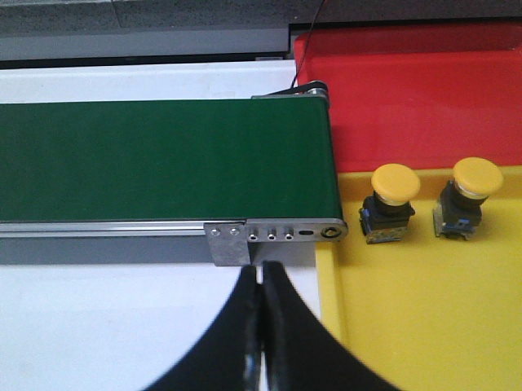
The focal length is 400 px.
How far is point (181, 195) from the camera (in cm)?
33.4
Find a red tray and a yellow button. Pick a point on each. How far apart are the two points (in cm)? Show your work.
Red tray: pixel (426, 97), depth ≈ 50.3 cm
Yellow button: pixel (395, 182), depth ≈ 32.2 cm
Gap in the image plane ≈ 14.7 cm
Depth gap = 50.3 - 32.2 = 18.1 cm
Distance = sqrt(gap in the image plane^2 + depth gap^2) = sqrt(14.7^2 + 18.1^2) = 23.3 cm
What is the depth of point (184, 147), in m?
0.37
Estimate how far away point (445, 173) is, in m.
0.39
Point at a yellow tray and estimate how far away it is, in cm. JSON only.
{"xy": [425, 305], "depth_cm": 33.5}
